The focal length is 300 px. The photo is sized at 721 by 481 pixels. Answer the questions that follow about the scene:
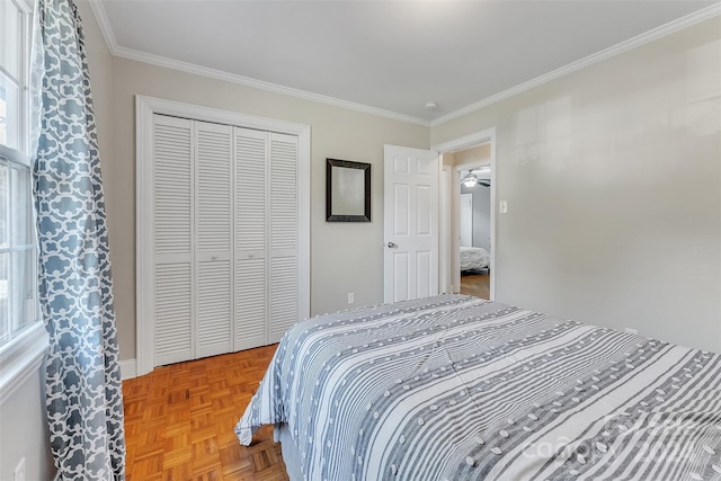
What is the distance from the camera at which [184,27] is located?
2016 millimetres

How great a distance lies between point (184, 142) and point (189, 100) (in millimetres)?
353

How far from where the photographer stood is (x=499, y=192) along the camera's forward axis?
10.00ft

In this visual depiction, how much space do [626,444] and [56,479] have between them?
1.82 m

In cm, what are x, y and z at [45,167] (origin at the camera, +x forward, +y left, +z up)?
(110, 116, 27)

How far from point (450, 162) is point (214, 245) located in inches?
146

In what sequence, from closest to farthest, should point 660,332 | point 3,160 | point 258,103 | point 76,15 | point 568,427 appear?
1. point 568,427
2. point 3,160
3. point 76,15
4. point 660,332
5. point 258,103

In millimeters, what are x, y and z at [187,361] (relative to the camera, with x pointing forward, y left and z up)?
(2551, 1470, -1025)

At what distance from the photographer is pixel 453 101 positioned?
10.5 feet

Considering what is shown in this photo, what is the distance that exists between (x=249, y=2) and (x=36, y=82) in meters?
1.20

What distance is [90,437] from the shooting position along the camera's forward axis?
3.72 feet

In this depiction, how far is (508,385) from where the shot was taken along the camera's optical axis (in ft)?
2.96

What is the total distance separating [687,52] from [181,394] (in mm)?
4038

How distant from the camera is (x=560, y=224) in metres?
2.58

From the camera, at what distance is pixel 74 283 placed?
1.14m

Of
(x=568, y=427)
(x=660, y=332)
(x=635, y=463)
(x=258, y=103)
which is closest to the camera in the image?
(x=635, y=463)

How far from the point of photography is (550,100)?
2.63 metres

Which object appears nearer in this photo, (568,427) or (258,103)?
(568,427)

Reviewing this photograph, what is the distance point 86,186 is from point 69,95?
0.36 metres

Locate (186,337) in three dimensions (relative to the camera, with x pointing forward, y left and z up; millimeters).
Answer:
(2537, 1472, -819)

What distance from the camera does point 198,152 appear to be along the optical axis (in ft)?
8.34

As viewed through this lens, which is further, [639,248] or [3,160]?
[639,248]

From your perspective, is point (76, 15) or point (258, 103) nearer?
point (76, 15)
